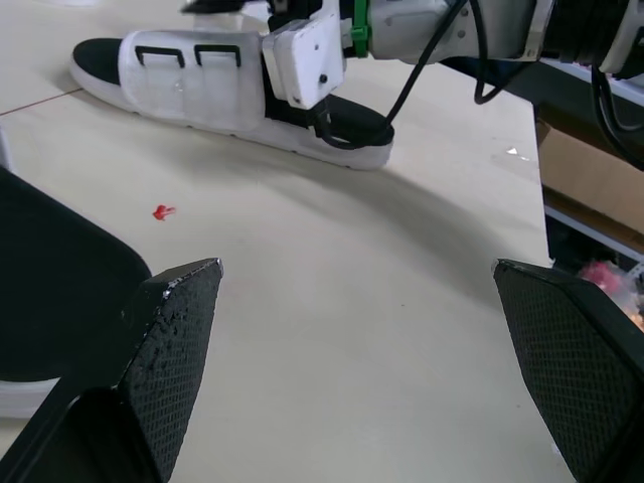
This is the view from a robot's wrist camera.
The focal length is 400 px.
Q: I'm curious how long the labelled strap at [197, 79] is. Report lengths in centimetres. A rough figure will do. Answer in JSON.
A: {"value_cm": 10}
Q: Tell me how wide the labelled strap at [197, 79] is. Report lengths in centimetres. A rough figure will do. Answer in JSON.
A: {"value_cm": 6}
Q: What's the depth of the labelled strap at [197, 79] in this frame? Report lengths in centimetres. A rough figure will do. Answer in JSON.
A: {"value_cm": 28}
